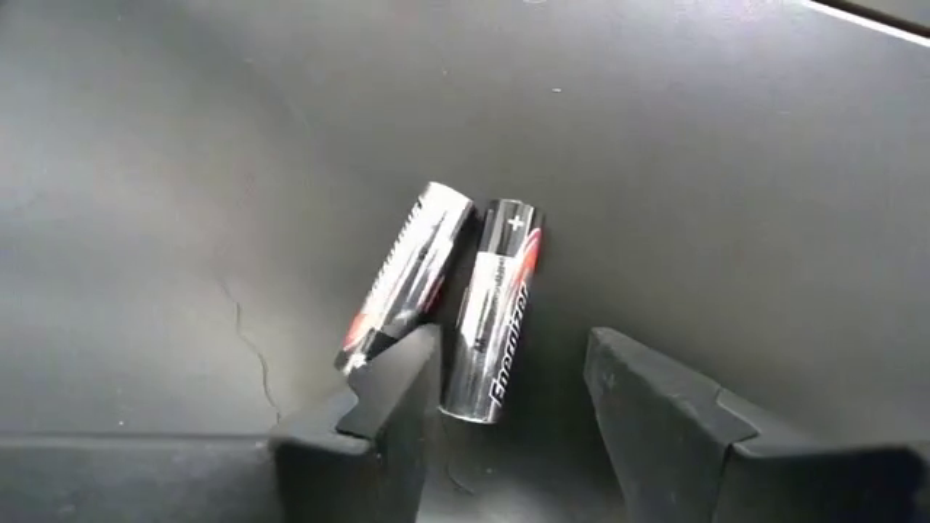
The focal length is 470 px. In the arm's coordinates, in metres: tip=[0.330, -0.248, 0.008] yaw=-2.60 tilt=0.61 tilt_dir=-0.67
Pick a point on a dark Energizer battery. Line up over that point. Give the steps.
Dark Energizer battery: pixel (509, 247)
Going straight down, the gripper lands at: (513, 351)
Error right in the image ≈ 0.001 m
Error up in the image ≈ 0.023 m
Image right, in the arm's axes = (cos(yaw), sin(yaw)) = (cos(-2.60), sin(-2.60)) = (-0.857, -0.516)
Image up, in the arm's axes = (-sin(yaw), cos(yaw)) = (0.516, -0.857)
Move = error right × image right + error up × image up = 0.001 × (-0.857, -0.516) + 0.023 × (0.516, -0.857) = (0.011, -0.020) m
New position = tip + move = (0.330, -0.248) + (0.011, -0.020) = (0.341, -0.268) m
Distance to move = √(0.011² + (-0.020)²) = 0.023 m
Already lined up (within 0.02 m)? 0.023 ≥ 0.02, so no
